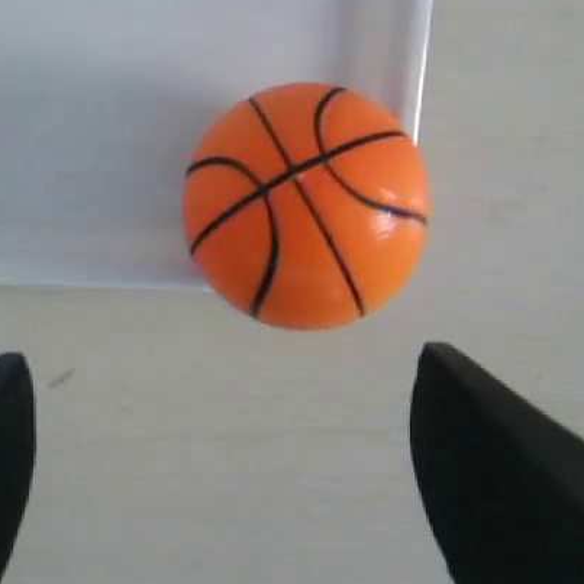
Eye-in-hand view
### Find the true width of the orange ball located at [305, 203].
It's about 0.056 metres across.

